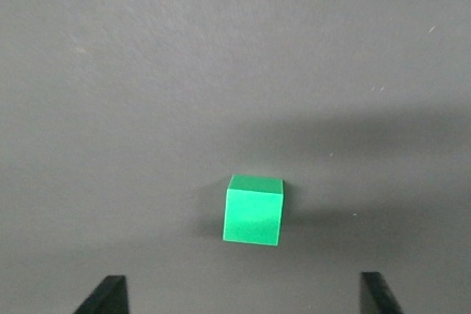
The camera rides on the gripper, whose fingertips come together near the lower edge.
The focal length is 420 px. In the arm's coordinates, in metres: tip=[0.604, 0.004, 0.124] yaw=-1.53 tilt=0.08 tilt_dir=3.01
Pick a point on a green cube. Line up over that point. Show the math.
Green cube: pixel (253, 197)
Going straight down, the gripper lands at: (257, 220)
Offset right in the image ≈ -0.002 m
Offset up in the image ≈ 0.014 m
Image right, in the arm's axes = (cos(yaw), sin(yaw)) = (cos(-1.53), sin(-1.53)) = (0.041, -0.999)
Image up, in the arm's axes = (-sin(yaw), cos(yaw)) = (0.999, 0.041)
Move = offset right * image right + offset up * image up = -0.002 * (0.041, -0.999) + 0.014 * (0.999, 0.041) = (0.014, 0.003) m
Goal = tip + move = (0.604, 0.004) + (0.014, 0.003) = (0.618, 0.007) m
Length of the move = sqrt(0.014^2 + 0.003^2) = 0.014 m
Already lined up (within 0.02 m)? 0.014 < 0.02, so yes
